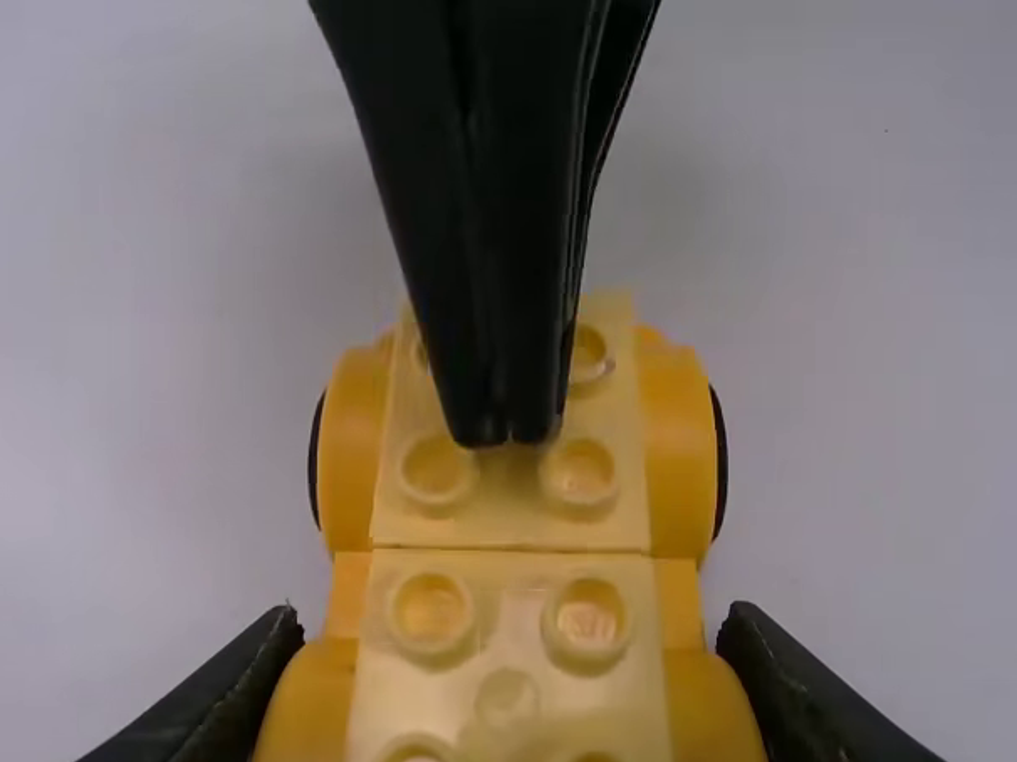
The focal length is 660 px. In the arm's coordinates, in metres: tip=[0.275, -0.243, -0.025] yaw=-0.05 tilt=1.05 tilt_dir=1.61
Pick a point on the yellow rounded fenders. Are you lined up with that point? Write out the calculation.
Yellow rounded fenders: at (304, 732)
Spot straight below the gripper: (497, 646)
Offset right in the picture ~ -0.016 m
Offset up in the picture ~ -0.014 m
Picture right, in the arm's axes = (cos(yaw), sin(yaw)) = (cos(-0.05), sin(-0.05)) = (0.999, -0.050)
Picture up, in the arm's axes = (-sin(yaw), cos(yaw)) = (0.050, 0.999)
Move = offset right * picture right + offset up * picture up = -0.016 * (0.999, -0.050) + (-0.014) * (0.050, 0.999) = (-0.017, -0.013) m
New position = tip + move = (0.275, -0.243) + (-0.017, -0.013) = (0.258, -0.256) m
Distance to move = sqrt((-0.017)**2 + (-0.013)**2) = 0.021 m
Lined up (within 0.02 m)? 0.021 >= 0.02, so no
